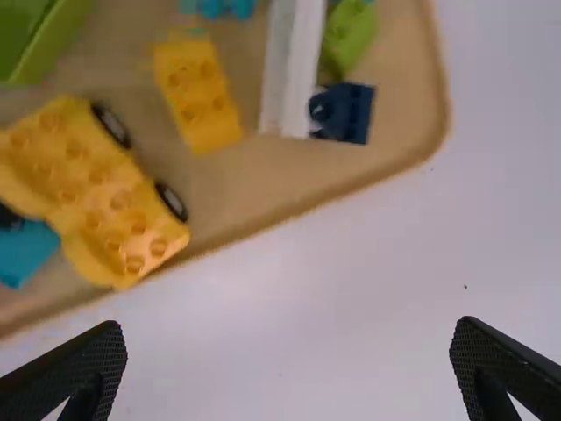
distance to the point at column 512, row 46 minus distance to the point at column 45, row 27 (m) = 0.10
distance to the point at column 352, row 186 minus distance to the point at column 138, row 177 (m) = 0.05
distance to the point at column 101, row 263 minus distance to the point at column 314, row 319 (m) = -0.07
